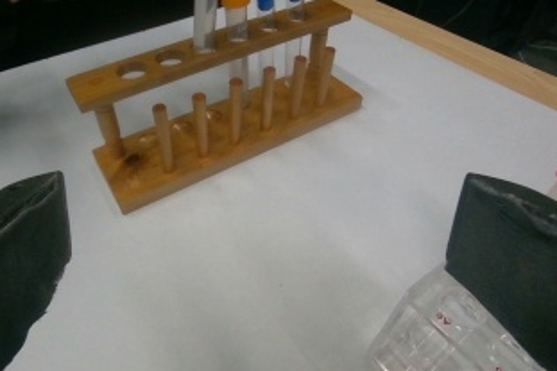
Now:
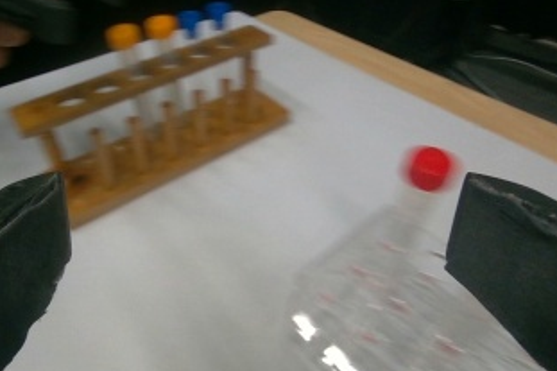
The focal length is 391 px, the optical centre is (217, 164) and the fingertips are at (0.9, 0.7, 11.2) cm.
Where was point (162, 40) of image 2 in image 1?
[235, 9]
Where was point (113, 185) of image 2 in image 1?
[171, 168]
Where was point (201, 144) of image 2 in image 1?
[266, 127]
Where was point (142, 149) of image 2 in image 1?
[204, 130]
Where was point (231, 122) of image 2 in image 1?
[299, 105]
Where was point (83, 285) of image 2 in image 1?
[134, 276]
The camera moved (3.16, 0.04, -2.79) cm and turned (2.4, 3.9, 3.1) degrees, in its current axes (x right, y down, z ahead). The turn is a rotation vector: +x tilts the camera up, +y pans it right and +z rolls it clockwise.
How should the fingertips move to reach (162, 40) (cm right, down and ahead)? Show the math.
Match in image 1: (235, 9)
Lens distortion: small
With the camera's turn undone = (235, 9) rotated by (-2.4, -3.9, -3.1) degrees = (200, 28)
Parallax in x = 200 - 162 = 38 px
Pixels from centre = 200 - 217 = -17 px
Depth = (focal length * move right - pixels from centre * move ahead) / parallax = (391 * 3.16 - (-17) * (-2.79)) / 38 = (1235.56 - 47.43) / 38 = 1188.13 / 38 = 31.3 cm
Right of the camera = (x - centre x) * depth / focal length = (162 - 217) * 31.3 / 391 = -4.4 cm
Down from the camera = (y - centre y) * depth / focal length = (40 - 164) * 31.3 / 391 = -9.9 cm
From the fingertips = (right, down, depth) - fingertips = (-4.4, -9.9, 31.3) - (0.9, 0.7, 11.2) = (-5.3, -10.6, 20.1) cm
If I closed now, would that point be between the fingertips? no
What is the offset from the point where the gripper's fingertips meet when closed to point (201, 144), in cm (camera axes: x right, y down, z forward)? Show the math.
Match in image 1: (266, 127)
Lens distortion: small
With the camera's turn undone = (266, 127) rotated by (-2.4, -3.9, -3.1) degrees = (237, 142)
Parallax in x = 237 - 201 = 36 px
Pixels from centre = 237 - 217 = 20 px
Depth = (focal length * move right - pixels from centre * move ahead) / parallax = (391 * 3.16 - 20 * (-2.79)) / 36 = (1235.56 - (-55.8)) / 36 = 1291.36 / 36 = 35.9 cm
Right of the camera = (x - centre x) * depth / focal length = (201 - 217) * 35.9 / 391 = -1.5 cm
Down from the camera = (y - centre y) * depth / focal length = (144 - 164) * 35.9 / 391 = -1.8 cm
From the fingertips = (right, down, depth) - fingertips = (-1.5, -1.8, 35.9) - (0.9, 0.7, 11.2) = (-2.4, -2.5, 24.7) cm
If I closed now, would that point be between the fingertips? no
